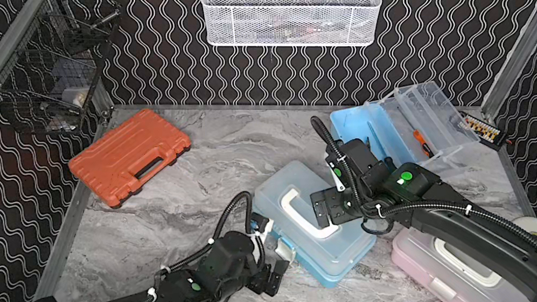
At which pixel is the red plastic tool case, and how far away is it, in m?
(127, 159), 1.040 m
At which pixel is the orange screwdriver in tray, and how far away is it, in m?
(419, 136), 1.028 m
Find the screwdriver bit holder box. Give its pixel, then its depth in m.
(479, 128), 1.151 m
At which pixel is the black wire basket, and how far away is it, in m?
(55, 91), 0.861 m
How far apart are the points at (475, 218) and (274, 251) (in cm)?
51.9
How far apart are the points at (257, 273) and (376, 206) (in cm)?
30.8
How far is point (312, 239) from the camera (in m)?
0.813
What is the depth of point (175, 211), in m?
1.002
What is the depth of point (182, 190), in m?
1.047
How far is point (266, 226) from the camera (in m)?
0.767
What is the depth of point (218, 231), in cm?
65.8
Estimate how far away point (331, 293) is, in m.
0.875
